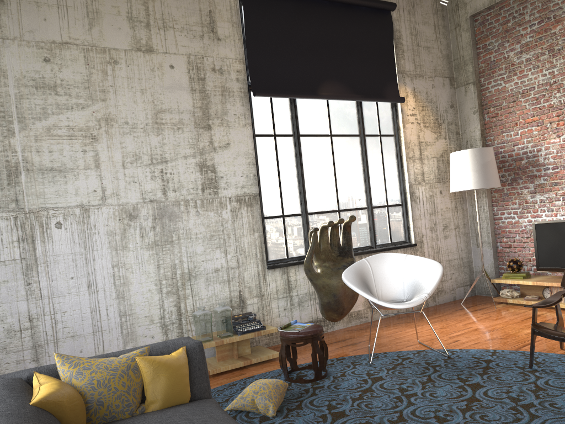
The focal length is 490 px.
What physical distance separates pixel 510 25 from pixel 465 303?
4.10 m

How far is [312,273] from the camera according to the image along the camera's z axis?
568cm

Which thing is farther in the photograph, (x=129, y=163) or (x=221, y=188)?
(x=221, y=188)

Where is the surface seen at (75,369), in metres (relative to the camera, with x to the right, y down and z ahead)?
(-1.07, 0.73, 2.52)

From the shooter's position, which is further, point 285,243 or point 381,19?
point 381,19

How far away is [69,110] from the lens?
4938 millimetres

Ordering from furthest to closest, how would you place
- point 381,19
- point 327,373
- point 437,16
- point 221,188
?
point 437,16 → point 381,19 → point 221,188 → point 327,373

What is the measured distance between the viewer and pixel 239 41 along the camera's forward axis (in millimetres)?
5943

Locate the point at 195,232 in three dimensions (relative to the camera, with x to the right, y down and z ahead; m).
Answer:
(-0.99, 0.06, 5.55)

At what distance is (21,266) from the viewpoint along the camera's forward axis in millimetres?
4663

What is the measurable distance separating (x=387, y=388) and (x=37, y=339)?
3.30m

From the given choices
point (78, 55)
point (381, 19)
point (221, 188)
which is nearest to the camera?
point (78, 55)

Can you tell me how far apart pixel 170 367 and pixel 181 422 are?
0.40 m

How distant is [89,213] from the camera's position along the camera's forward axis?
4989 mm

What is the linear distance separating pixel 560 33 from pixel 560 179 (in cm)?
192

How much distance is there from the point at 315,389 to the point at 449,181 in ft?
15.3

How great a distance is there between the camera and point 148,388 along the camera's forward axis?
8.54ft

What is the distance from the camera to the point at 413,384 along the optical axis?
4160 mm

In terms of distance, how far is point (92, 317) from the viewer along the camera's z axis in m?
4.96

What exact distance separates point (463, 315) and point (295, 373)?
2899 millimetres

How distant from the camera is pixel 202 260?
18.3 ft

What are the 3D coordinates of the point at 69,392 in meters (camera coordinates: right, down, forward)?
(-1.01, 0.78, 2.33)

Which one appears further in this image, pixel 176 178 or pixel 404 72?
pixel 404 72
